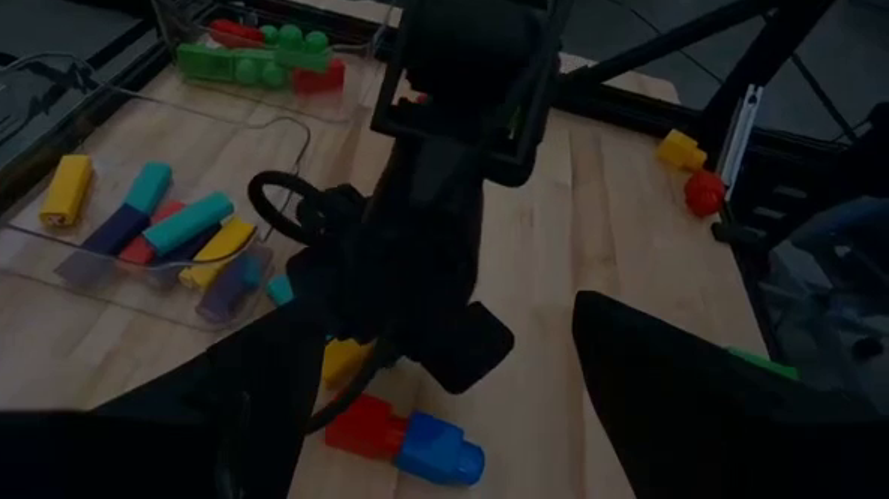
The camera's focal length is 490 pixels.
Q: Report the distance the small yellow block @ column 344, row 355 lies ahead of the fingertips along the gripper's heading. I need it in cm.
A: 22.2 centimetres
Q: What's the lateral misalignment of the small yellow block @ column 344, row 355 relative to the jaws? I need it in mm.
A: 64 millimetres to the left
